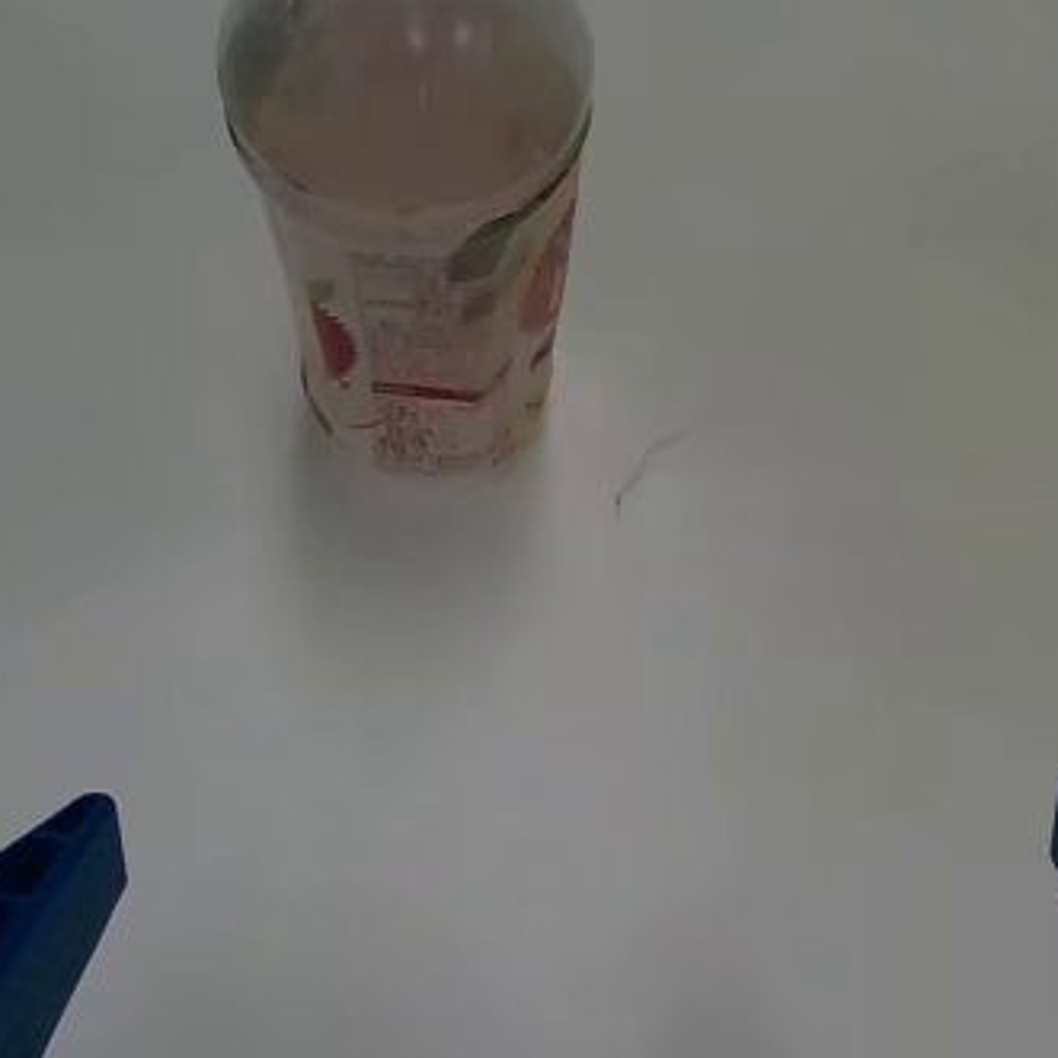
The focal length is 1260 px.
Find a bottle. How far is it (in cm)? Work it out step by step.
Location: (410, 110)
Opposite edges: (221, 58), (585, 112)
Apparent size = √((585 − 221)² + (112 − 58)²) = 368 px
Actual size ≈ 6.2 cm
Depth = focal length × actual size ÷ apparent size = 1260 × 6.2 ÷ 368 = 21.2 cm
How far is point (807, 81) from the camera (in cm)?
41.4
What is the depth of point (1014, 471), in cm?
36.9
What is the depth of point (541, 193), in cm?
22.4
